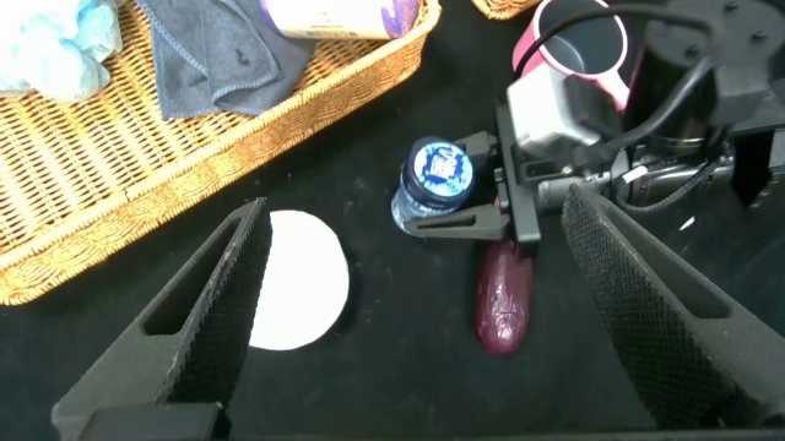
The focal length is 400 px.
Prompt: When a scanner sweeps this picture from top to bottom, does it reach the eggplant later than the blue-capped jar?
a: yes
b: no
Response: a

Prompt: If the gripper ignored the item closer to the image's bottom edge, which of the blue-capped jar or the eggplant would it pick?
a: the blue-capped jar
b: the eggplant
Response: a

